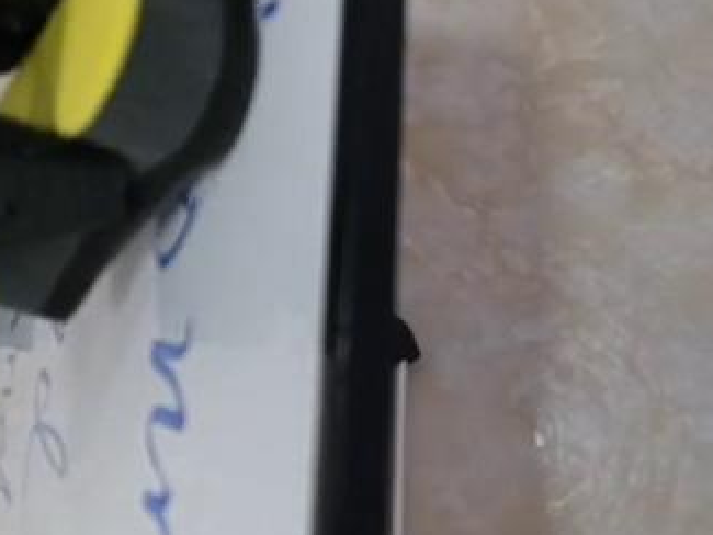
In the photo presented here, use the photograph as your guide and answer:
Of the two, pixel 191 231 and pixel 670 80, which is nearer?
pixel 191 231

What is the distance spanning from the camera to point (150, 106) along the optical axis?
0.13 meters

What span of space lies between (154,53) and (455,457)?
243 mm

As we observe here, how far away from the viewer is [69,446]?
194 mm

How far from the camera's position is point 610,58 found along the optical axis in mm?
390

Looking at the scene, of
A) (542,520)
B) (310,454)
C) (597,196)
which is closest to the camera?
(310,454)

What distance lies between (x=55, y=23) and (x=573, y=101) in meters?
0.26

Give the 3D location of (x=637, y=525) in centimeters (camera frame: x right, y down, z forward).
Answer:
(8.6, 7.8, 33.4)

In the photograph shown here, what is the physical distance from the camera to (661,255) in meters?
0.36

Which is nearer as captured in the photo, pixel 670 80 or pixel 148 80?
pixel 148 80

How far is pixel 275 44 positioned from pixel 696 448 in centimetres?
25.1

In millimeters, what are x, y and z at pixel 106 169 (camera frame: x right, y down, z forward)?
(-32, -12, 140)

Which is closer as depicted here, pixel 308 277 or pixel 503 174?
pixel 308 277

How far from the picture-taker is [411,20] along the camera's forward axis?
410 mm

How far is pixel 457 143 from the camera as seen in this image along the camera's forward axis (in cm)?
38.9

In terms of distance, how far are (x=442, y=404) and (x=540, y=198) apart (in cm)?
7.8

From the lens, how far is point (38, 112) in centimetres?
15.3

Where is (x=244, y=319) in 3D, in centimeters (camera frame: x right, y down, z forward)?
(-1.2, 0.6, 12.0)

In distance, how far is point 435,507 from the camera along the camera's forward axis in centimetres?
34.7

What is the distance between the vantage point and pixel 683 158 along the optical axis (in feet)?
1.22

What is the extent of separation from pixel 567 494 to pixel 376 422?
26.2 centimetres

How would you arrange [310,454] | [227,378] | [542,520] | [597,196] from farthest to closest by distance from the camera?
[597,196] > [542,520] > [227,378] > [310,454]

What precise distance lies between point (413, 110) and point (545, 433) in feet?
0.41
